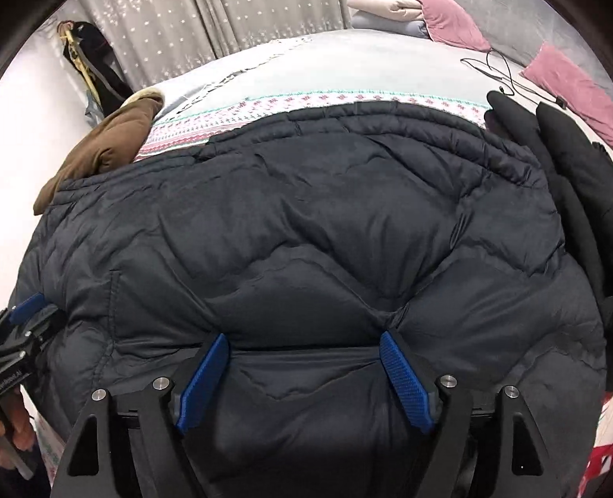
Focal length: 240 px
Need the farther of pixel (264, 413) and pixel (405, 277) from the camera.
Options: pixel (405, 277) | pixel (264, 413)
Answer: pixel (405, 277)
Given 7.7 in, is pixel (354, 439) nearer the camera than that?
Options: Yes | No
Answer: Yes
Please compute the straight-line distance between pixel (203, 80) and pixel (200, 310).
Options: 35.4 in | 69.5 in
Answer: 35.4 in
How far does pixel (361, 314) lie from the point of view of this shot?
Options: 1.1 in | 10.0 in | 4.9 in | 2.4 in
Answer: 4.9 in
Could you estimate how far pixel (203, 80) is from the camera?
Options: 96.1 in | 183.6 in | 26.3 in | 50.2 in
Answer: 26.3 in
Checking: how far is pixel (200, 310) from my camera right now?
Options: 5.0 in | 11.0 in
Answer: 5.0 in
